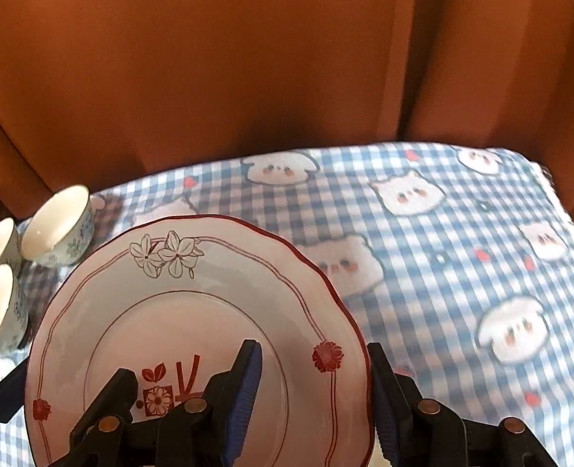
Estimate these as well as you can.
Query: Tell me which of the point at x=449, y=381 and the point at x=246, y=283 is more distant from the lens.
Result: point at x=449, y=381
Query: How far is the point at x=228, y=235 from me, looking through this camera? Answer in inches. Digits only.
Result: 5.4
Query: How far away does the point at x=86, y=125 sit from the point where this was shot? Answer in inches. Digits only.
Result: 13.5
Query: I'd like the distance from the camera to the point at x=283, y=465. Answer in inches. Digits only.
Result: 3.6
